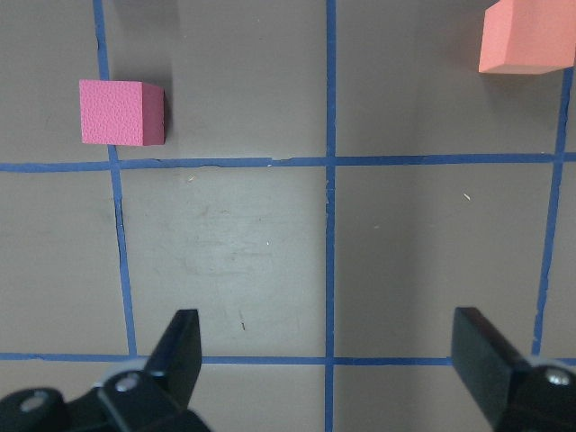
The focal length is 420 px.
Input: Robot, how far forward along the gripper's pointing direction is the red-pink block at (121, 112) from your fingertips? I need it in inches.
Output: 10.0 inches more.
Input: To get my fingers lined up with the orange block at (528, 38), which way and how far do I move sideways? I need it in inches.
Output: Something like 7.4 inches right.
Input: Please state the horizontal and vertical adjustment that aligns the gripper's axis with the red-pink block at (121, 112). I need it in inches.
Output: Move the gripper 7.1 inches left and 3.3 inches up.
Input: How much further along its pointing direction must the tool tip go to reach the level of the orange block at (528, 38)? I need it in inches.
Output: Approximately 9.7 inches.
